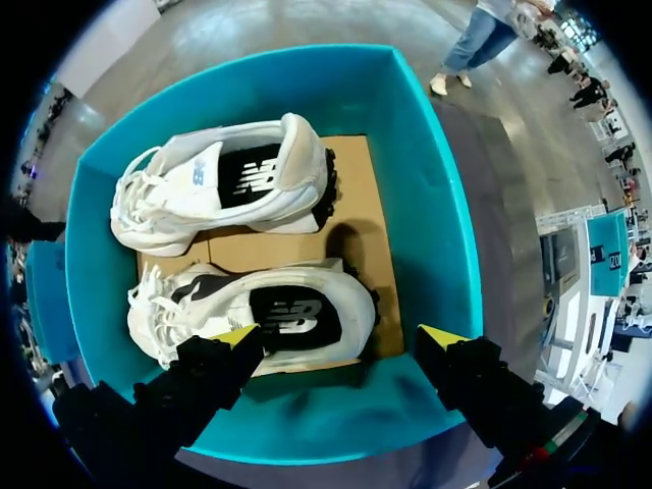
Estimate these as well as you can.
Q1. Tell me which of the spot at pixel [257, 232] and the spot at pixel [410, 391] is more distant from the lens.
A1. The spot at pixel [257, 232].

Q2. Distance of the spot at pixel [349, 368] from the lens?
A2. Roughly 217 mm.

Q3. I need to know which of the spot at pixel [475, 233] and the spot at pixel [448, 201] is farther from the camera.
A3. The spot at pixel [475, 233].

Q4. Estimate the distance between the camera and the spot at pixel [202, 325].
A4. Roughly 122 mm.

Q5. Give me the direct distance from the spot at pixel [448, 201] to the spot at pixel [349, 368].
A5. Roughly 200 mm.

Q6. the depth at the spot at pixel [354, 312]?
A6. Roughly 113 mm.

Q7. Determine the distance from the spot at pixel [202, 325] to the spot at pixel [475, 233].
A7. Roughly 325 mm.

